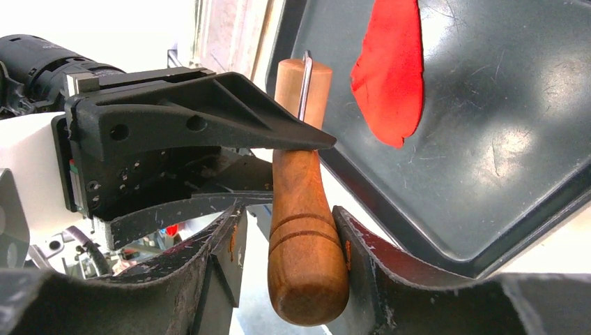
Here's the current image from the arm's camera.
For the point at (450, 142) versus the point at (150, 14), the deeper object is the point at (150, 14).
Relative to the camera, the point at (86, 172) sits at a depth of 12.9 centimeters.
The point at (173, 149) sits 17.2 centimeters from the camera.
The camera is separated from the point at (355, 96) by 33.0 centimeters.
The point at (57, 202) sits 13.8 centimeters from the camera.
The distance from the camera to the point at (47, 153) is 12.5 centimeters.
